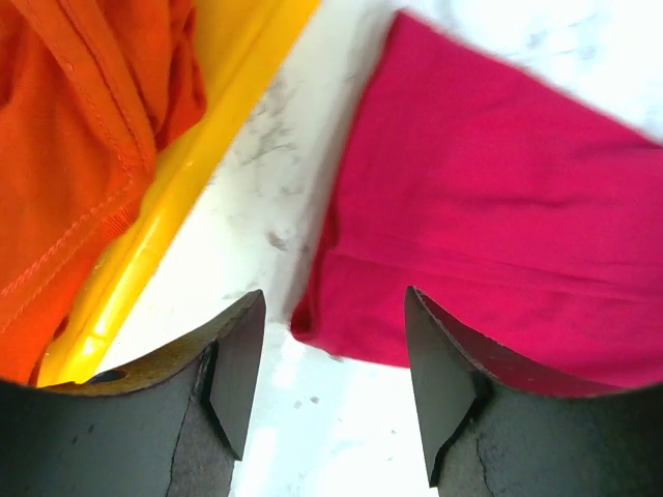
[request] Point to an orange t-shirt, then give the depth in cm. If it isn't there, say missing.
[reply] (73, 154), 12 cm
